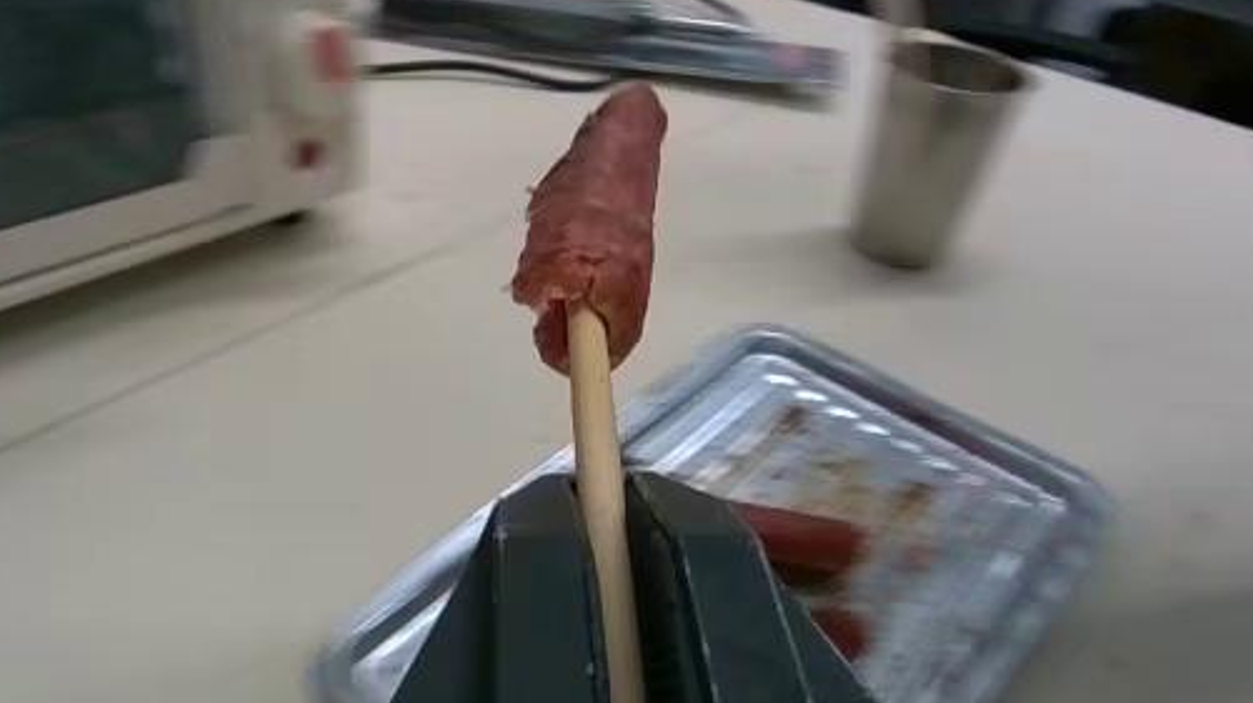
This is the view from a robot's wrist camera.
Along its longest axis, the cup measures 0.101 m.
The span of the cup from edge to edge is 0.050 m.
